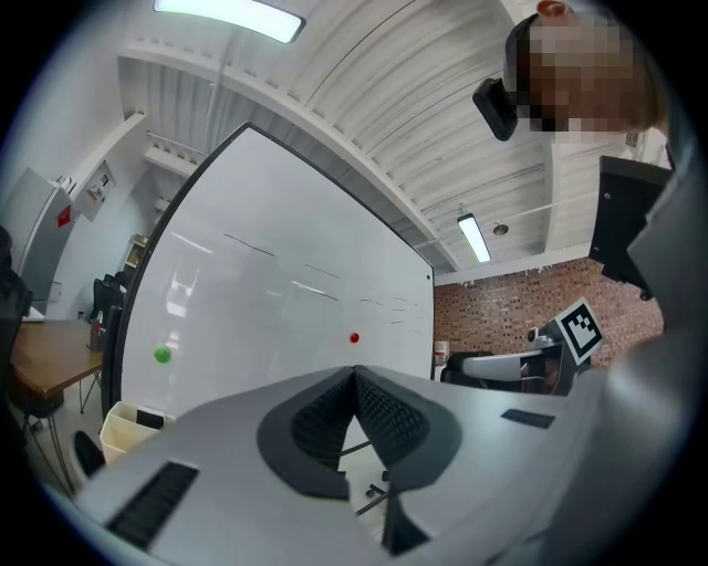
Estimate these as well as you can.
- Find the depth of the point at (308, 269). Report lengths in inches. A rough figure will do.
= 20
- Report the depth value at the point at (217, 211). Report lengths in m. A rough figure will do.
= 0.34
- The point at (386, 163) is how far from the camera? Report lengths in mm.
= 1851
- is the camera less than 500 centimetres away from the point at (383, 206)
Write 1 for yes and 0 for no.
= 1
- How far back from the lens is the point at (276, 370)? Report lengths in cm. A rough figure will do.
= 39
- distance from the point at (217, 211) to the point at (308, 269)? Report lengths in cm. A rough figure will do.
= 31
